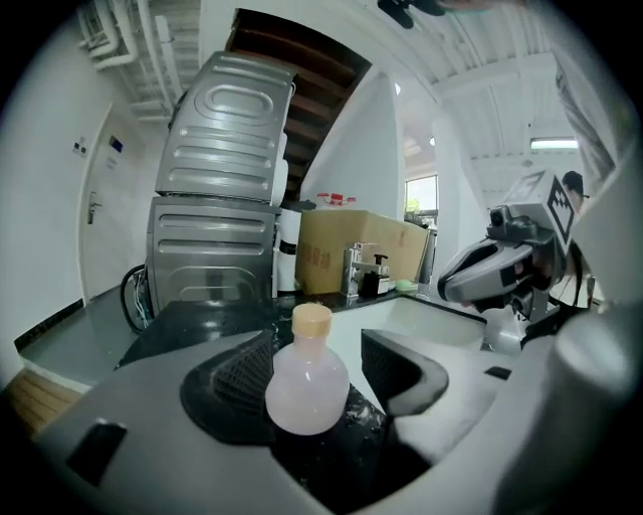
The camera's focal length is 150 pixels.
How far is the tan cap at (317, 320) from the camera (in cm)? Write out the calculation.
Physical size ~ 3.1 cm
Opposite edges: (293, 319), (331, 321)
Apparent size = sqrt((331 - 293)**2 + (321 - 319)**2) = 38 px
Depth = focal length * physical size / apparent size = 150 * 3.1 / 38 = 12.2 cm
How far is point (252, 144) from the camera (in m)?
0.510
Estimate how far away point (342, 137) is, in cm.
146.7
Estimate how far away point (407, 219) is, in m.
1.202
